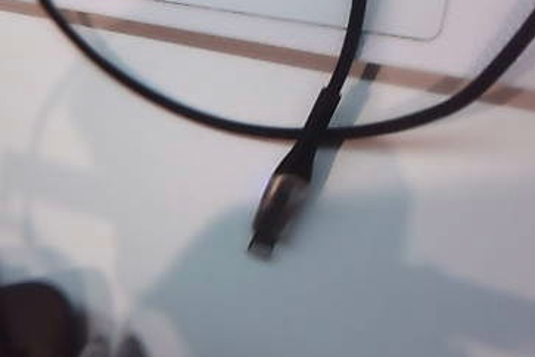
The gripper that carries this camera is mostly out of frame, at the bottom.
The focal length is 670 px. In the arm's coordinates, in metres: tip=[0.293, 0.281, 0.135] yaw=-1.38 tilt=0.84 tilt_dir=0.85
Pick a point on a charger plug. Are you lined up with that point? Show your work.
Charger plug: at (282, 204)
Spot straight below the gripper: (357, 250)
Offset right in the picture ≈ -0.017 m
Offset up in the picture ≈ 0.011 m
Picture right, in the arm's axes = (cos(yaw), sin(yaw)) = (cos(-1.38), sin(-1.38)) = (0.190, -0.982)
Picture up, in the arm's axes = (-sin(yaw), cos(yaw)) = (0.982, 0.190)
Move = offset right × picture right + offset up × picture up = -0.017 × (0.190, -0.982) + 0.011 × (0.982, 0.190) = (0.008, 0.019) m
Target = tip + move = (0.293, 0.281) + (0.008, 0.019) = (0.301, 0.300) m
Distance to move = √(0.008² + 0.019²) = 0.021 m
Lined up (within 0.02 m)? 0.021 ≥ 0.02, so no
